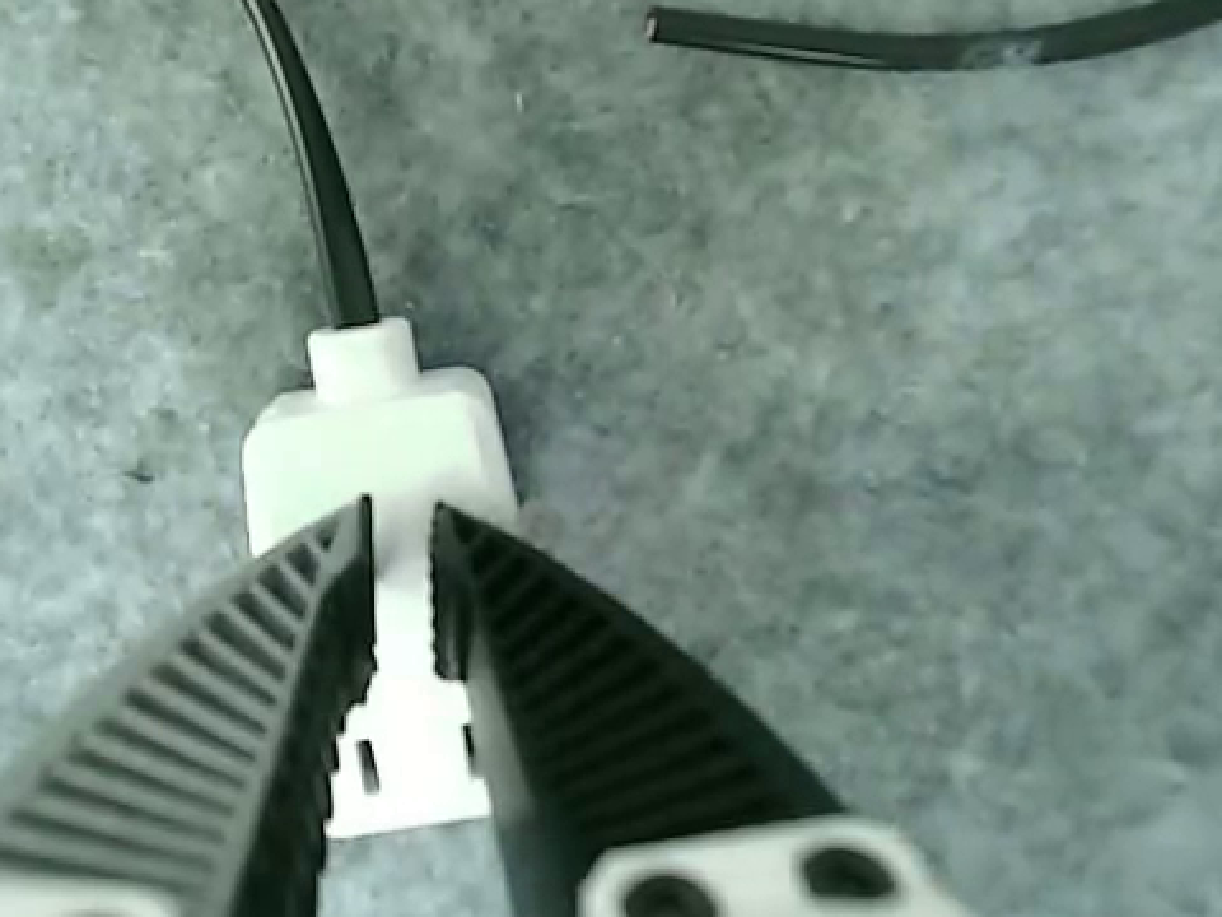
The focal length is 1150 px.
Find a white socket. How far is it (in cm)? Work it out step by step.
Location: (380, 449)
Opposite edges: (353, 329), (430, 822)
Span in pixels = sqrt((430 - 353)**2 + (822 - 329)**2) = 499 px
Physical span ~ 5.5 cm
Depth = focal length * physical span / span in pixels = 1150 * 5.5 / 499 = 12.7 cm
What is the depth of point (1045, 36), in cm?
11.6
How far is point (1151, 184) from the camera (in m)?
0.12
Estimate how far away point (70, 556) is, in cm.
13.2
